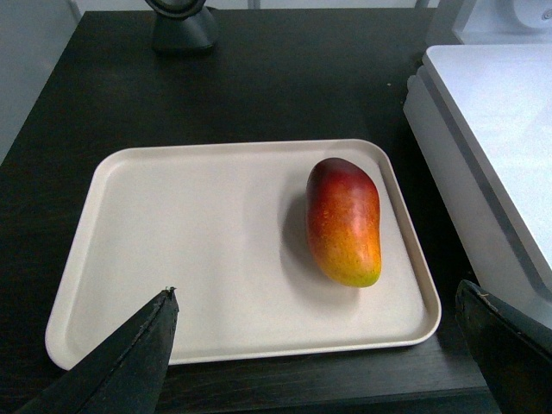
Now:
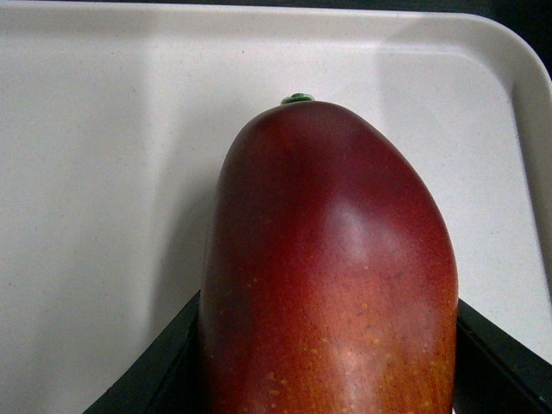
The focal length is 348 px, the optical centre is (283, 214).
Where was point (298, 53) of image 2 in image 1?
[296, 155]
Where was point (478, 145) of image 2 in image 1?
hidden
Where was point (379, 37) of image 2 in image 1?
[325, 148]
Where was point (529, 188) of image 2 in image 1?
[386, 193]
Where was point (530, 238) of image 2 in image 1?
[388, 208]
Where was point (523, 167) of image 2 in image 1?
[384, 186]
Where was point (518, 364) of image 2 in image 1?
on the gripper
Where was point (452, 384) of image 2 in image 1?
on the gripper
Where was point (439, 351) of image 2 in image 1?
on the gripper
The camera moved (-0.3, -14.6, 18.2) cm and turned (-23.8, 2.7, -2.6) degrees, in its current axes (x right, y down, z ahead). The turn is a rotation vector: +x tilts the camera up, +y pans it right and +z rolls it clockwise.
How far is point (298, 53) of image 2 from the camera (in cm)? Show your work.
Match in image 1: (296, 155)
Lens distortion: small
With the camera's turn undone = (296, 155) rotated by (23.8, -2.7, 2.6) degrees = (287, -15)
Shift in y = -15 − 53 = -68 px
Pixels from centre = -15 − 214 = -229 px
Depth = (focal length × move down − pixels from centre × move ahead) / shift = (348 × (-14.6) − (-229) × 18.2) / (-68) = (-5080.8 − (-4167.8)) / (-68) = -913 / (-68) = 13.4 cm
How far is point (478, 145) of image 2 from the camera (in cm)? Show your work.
Match in image 1: hidden, so can't triangulate
Depth by eye ≈ 13.4 cm
